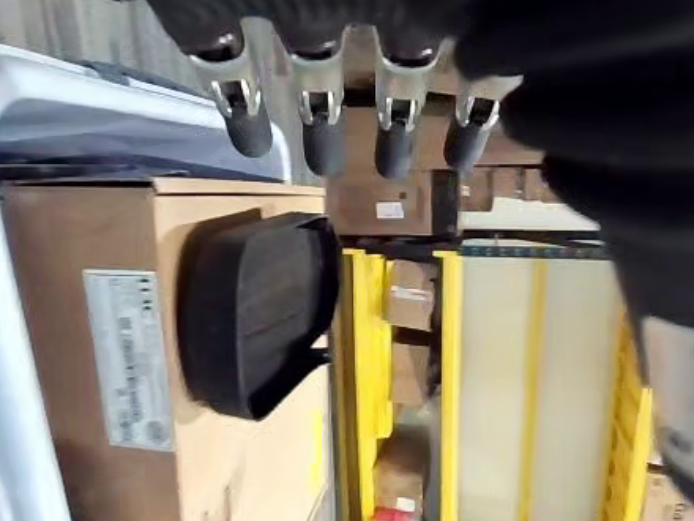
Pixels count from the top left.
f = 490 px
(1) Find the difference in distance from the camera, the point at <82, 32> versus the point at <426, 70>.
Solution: Estimated 26.3 inches.
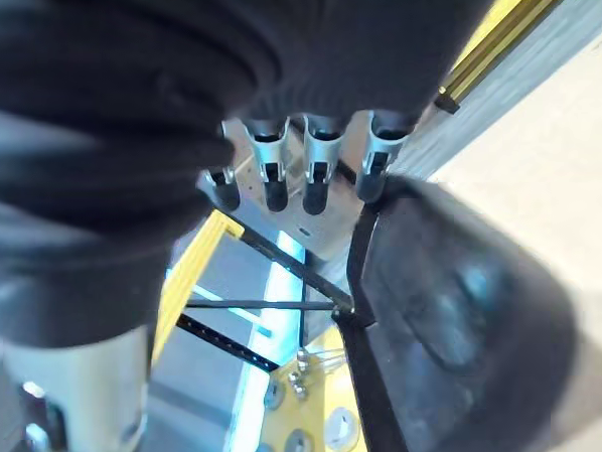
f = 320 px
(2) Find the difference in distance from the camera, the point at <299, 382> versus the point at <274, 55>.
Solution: Estimated 27.7 inches.
